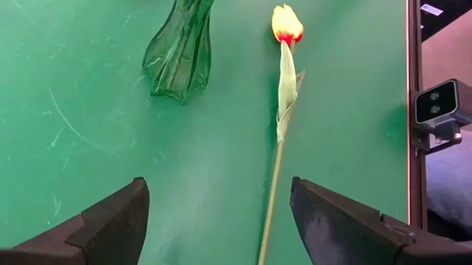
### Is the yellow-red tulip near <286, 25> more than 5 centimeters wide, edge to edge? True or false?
False

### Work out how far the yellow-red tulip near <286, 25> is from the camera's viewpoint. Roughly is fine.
31 centimeters

